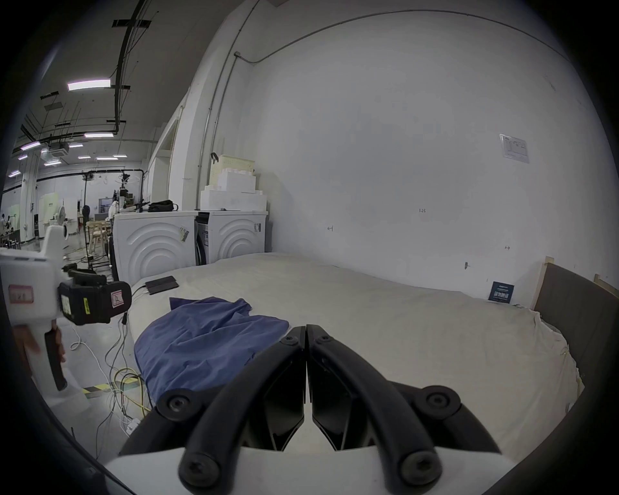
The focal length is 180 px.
Point (246, 138) lies at roughly 1.88 m from the camera.
The camera is separated from point (385, 368) by 0.38 m.
The distance from the camera to point (226, 308) comes out to 0.58 m.
In this image, the depth of point (242, 181) is roughly 1.38 m.
